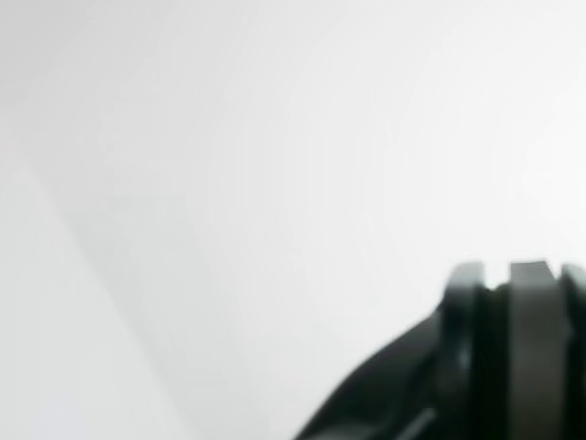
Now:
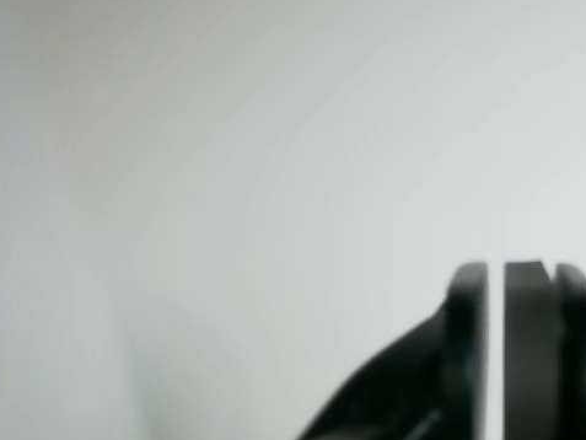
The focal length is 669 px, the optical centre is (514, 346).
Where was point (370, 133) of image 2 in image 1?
out of view
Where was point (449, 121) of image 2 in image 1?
out of view
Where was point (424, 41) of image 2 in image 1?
out of view
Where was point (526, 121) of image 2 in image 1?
out of view
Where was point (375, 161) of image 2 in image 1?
out of view
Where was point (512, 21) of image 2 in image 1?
out of view
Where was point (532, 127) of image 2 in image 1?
out of view
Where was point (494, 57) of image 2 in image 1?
out of view
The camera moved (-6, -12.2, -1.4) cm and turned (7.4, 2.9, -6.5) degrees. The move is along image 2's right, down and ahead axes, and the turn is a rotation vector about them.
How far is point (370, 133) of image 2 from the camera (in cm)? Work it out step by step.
In image 1: out of view, so can't triangulate
Estimated depth ≈ 28.8 cm
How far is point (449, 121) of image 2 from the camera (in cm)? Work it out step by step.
In image 1: out of view, so can't triangulate
Estimated depth ≈ 29.0 cm
